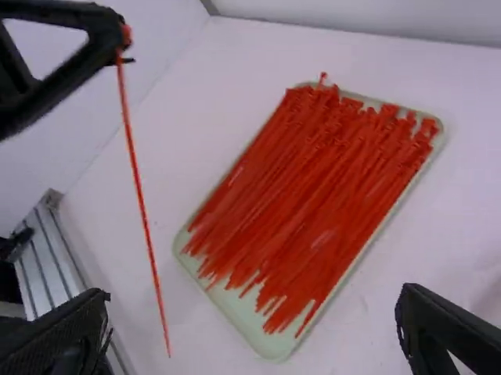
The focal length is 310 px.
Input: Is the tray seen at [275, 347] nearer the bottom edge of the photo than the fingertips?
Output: Yes.
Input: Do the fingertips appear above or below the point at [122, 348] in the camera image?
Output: Above.
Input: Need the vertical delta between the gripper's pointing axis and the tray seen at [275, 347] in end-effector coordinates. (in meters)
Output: 0.258 m down.
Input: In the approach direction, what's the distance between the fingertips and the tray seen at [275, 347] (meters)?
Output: Around 0.179 m.
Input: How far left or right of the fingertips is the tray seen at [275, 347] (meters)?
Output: 0.028 m to the right.
